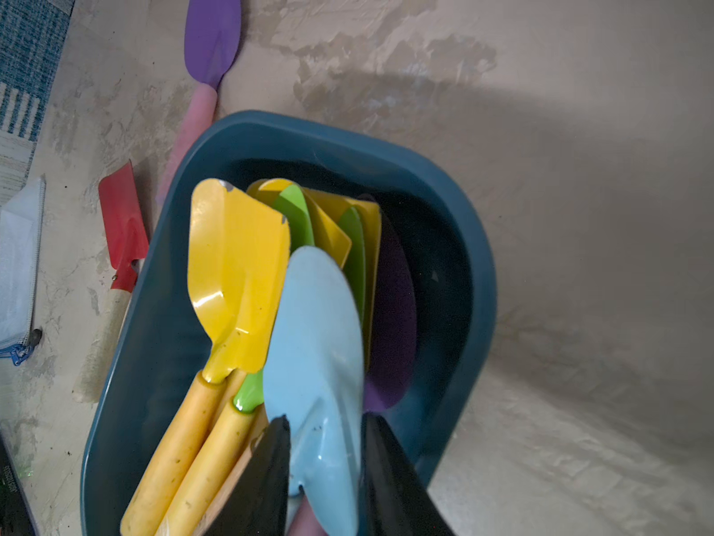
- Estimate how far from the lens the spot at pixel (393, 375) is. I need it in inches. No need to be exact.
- 6 inches.
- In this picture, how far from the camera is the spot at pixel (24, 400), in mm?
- 361 millimeters.
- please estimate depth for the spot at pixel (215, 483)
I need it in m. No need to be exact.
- 0.15 meters.
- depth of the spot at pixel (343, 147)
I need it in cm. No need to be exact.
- 11 centimeters.
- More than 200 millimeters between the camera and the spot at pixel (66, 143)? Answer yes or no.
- Yes.
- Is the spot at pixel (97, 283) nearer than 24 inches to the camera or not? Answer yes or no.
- Yes.
